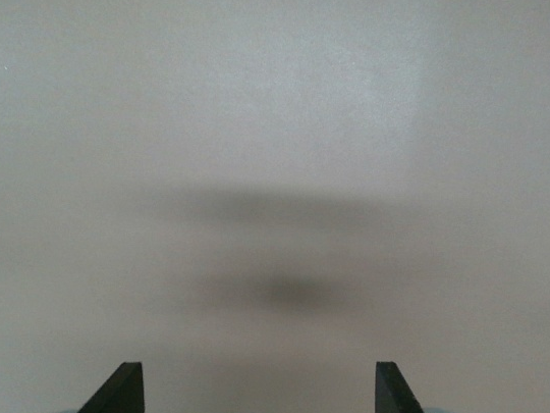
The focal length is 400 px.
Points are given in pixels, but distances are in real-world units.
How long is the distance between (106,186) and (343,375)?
30.9 cm

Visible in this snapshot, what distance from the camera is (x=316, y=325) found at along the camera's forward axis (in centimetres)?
39.8

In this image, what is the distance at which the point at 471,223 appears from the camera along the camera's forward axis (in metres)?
0.370

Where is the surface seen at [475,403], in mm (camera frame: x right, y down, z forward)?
(211, 207, 399)

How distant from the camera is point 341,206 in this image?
14.83 inches

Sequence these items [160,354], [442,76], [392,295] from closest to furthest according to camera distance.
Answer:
1. [442,76]
2. [392,295]
3. [160,354]

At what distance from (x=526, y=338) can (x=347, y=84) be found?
30.8 cm

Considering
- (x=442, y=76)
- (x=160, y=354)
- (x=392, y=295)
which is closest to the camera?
(x=442, y=76)

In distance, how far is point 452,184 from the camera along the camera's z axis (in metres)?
0.366

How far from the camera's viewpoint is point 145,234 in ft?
1.299

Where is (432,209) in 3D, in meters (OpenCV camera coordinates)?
(0.150, 0.003, 0.371)

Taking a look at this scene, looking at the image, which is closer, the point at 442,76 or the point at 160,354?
the point at 442,76

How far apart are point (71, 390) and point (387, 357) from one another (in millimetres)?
346

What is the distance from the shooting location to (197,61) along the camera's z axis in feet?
1.197

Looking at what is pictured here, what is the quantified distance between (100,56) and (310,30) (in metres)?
0.194

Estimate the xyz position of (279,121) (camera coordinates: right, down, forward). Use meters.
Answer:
(0.005, -0.078, 0.368)

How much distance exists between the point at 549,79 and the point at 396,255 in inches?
8.11

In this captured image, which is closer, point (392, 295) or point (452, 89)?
point (452, 89)

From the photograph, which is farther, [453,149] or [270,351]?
[270,351]

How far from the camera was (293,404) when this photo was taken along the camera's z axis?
415 millimetres

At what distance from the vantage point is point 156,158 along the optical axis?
38.3cm

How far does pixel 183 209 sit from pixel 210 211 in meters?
0.026

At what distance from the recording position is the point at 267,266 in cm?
39.2
